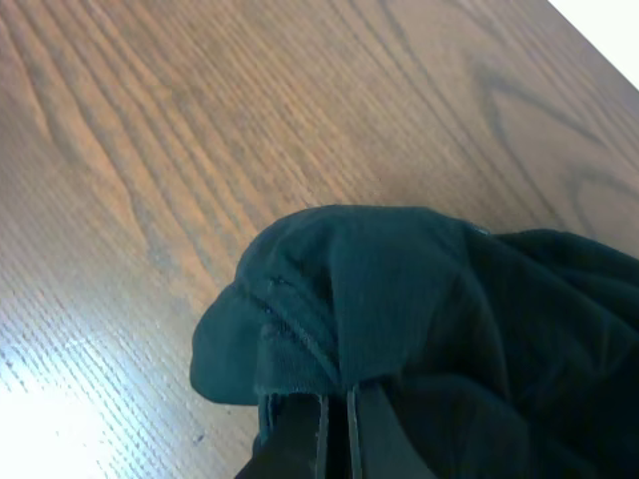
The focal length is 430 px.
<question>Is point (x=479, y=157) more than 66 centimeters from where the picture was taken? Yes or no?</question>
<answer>no</answer>
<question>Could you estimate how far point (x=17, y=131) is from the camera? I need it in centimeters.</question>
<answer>about 24.3 centimeters</answer>
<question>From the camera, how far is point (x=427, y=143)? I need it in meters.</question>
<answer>about 0.278 meters</answer>
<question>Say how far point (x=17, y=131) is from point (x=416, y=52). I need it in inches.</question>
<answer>about 9.8 inches</answer>
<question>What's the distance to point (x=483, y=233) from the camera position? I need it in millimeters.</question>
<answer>about 253 millimeters</answer>
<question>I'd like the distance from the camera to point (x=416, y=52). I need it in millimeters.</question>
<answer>about 296 millimeters</answer>
